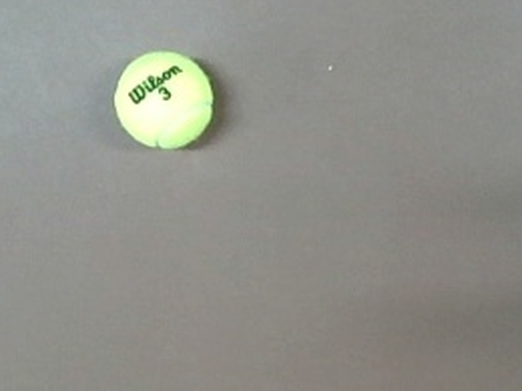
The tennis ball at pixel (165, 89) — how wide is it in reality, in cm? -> 7 cm.
